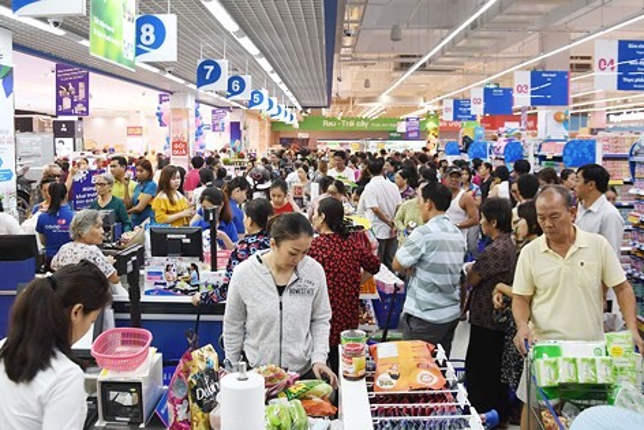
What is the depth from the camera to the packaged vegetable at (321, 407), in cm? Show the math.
Opposite edges: (303, 407), (336, 407)
Actual size parallel to the image plane ~ 11.9 cm
Apparent size = 336 - 303 = 33 px
Focal length ~ 690 px
Distance from the camera = focal length * actual size / apparent size = 690 * 11.9 / 33 = 248.8 cm
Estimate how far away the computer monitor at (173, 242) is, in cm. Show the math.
Opposite edges: (149, 242), (202, 243)
Actual size parallel to the image plane ~ 36.5 cm
Apparent size = sqrt((202 - 149)**2 + (243 - 242)**2) = 53 px
Distance from the camera = focal length * actual size / apparent size = 690 * 36.5 / 53 = 475.2 cm
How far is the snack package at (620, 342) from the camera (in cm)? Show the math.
Opposite edges: (605, 344), (634, 344)
Actual size parallel to the image plane ~ 11.7 cm
Apparent size = 634 - 605 = 29 px
Distance from the camera = focal length * actual size / apparent size = 690 * 11.7 / 29 = 278.4 cm
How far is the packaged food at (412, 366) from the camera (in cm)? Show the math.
Opposite edges: (373, 379), (446, 380)
Actual size parallel to the image plane ~ 26.3 cm
Apparent size = sqrt((446 - 373)**2 + (380 - 379)**2) = 73 px
Distance from the camera = focal length * actual size / apparent size = 690 * 26.3 / 73 = 248.6 cm
